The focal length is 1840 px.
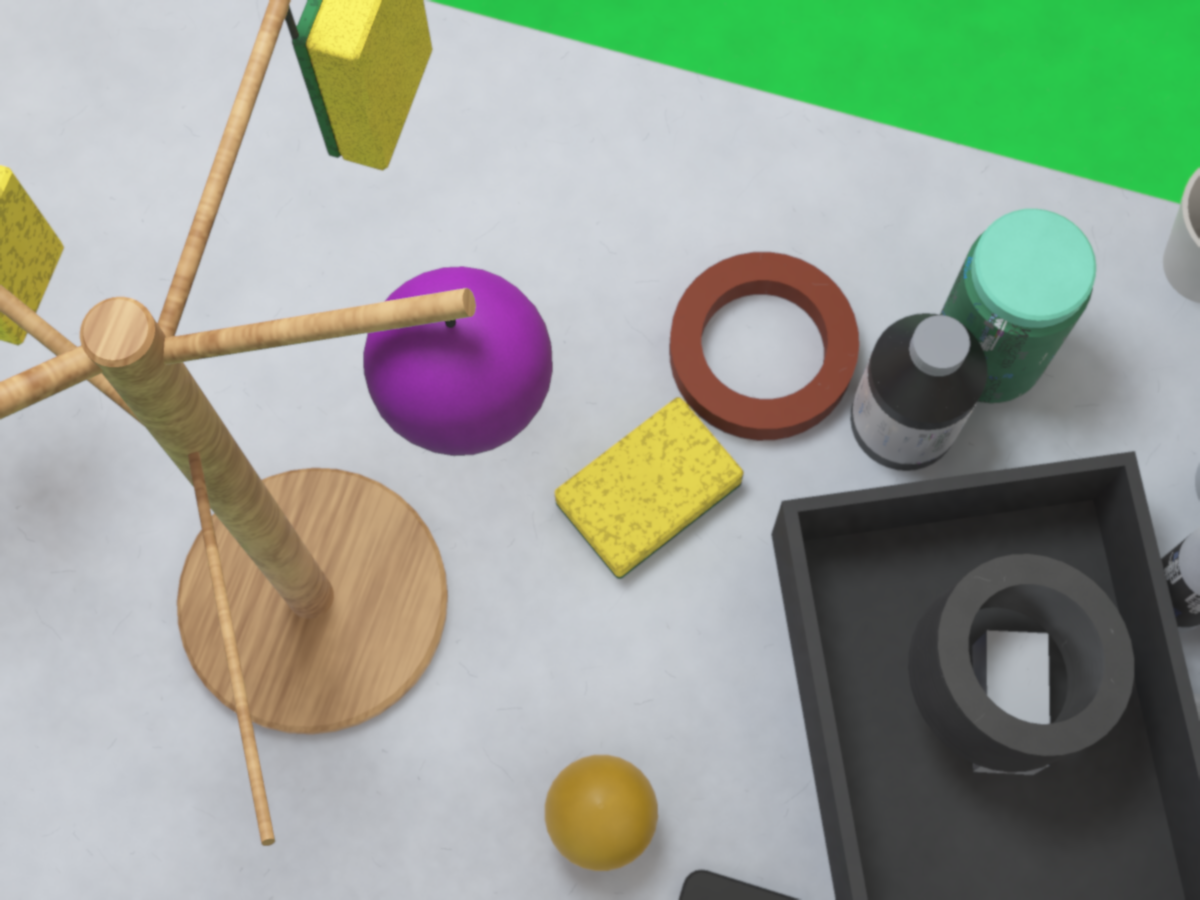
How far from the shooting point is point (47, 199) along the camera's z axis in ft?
3.815

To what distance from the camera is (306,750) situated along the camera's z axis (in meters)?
1.060

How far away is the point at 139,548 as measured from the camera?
1096 millimetres

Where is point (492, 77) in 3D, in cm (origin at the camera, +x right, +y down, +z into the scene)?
(-6.9, -24.0, 118.5)

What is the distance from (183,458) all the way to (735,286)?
0.449m

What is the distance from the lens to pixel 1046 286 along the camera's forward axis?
38.96 inches

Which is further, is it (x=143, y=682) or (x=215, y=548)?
(x=143, y=682)

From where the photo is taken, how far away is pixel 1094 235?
1149 millimetres

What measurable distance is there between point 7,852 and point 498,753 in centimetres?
28.3

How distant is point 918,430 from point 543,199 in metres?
0.290

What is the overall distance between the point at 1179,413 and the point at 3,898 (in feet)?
2.439

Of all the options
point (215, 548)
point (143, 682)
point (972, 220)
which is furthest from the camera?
point (972, 220)

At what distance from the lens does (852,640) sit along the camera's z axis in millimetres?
1071

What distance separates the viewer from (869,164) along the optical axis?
116.5cm

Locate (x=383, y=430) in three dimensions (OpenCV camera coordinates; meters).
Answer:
(-0.131, -0.012, 1.116)

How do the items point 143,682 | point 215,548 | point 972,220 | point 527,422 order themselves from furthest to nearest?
point 972,220
point 143,682
point 215,548
point 527,422

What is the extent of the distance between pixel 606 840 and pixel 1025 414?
0.367 m

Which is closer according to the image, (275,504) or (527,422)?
(527,422)

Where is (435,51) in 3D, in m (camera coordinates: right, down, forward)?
(-0.106, -0.258, 1.191)

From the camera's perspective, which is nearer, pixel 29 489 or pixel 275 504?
pixel 275 504

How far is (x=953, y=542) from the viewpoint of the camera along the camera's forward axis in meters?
1.087

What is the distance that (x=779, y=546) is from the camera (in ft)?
3.478

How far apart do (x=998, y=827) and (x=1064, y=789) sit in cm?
4.4
